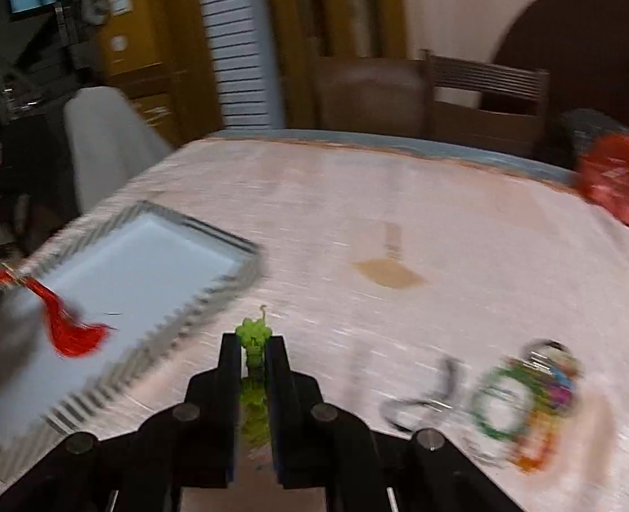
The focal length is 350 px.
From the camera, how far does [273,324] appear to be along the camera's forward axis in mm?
305

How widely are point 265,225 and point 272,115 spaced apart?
94.1 centimetres

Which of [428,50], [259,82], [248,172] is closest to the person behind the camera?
[248,172]

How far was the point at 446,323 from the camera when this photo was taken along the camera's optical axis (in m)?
0.300

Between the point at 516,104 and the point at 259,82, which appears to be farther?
the point at 259,82

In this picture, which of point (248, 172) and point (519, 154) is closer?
point (248, 172)

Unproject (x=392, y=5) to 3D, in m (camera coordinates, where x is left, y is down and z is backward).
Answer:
(-0.282, -0.755, -0.842)

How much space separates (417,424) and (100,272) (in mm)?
384

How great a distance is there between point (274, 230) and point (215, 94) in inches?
39.99

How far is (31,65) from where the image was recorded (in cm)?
259.0

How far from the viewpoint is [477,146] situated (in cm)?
89.1

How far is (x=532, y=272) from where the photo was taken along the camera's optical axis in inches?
13.57

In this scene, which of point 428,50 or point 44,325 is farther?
point 428,50

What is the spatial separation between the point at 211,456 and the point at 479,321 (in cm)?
29.2

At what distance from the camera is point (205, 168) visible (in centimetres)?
60.2

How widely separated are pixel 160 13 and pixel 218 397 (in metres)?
1.345

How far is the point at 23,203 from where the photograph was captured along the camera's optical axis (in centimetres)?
82.8

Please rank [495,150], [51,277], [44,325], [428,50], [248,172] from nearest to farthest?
[44,325] → [51,277] → [248,172] → [428,50] → [495,150]

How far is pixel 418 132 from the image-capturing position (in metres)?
0.992

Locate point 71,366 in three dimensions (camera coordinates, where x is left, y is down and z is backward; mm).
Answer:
(225, 108, -254)

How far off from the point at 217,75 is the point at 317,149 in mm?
788

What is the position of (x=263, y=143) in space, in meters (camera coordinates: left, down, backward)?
(0.099, -0.232, -0.679)

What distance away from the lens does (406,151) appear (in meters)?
0.616
